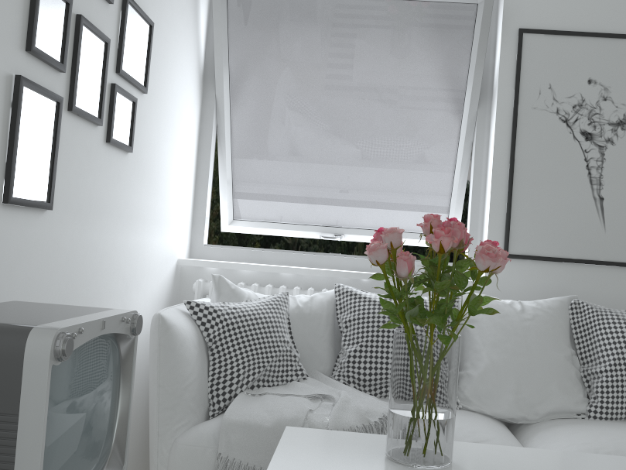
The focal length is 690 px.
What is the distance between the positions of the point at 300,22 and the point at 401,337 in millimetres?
2064

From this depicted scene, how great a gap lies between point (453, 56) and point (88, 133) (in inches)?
73.2

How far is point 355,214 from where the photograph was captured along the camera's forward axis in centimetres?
370

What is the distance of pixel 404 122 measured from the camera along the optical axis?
11.3ft

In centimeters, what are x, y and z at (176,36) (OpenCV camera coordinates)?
(-58, -84, 292)

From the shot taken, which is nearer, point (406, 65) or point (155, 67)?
point (155, 67)

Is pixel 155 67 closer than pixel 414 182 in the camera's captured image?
Yes

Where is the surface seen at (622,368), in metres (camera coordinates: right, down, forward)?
(1.16, 0.50, 2.54)

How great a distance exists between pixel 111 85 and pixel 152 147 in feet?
1.63

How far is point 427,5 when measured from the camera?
10.3ft

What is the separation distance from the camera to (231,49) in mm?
3344

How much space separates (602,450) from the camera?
2.18m

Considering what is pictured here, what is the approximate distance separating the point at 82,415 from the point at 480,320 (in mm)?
1850

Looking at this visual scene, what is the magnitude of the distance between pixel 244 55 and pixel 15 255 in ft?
6.33

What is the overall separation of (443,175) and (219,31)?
133 cm

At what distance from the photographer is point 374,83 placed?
11.0 ft

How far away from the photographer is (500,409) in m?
2.53

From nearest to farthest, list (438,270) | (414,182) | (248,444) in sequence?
1. (438,270)
2. (248,444)
3. (414,182)

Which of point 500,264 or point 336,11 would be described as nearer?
point 500,264

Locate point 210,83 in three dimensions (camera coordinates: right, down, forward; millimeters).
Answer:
(-513, -756, 3429)

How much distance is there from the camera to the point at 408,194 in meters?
3.61

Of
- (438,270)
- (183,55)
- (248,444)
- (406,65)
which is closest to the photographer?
(438,270)

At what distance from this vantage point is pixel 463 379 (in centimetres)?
262
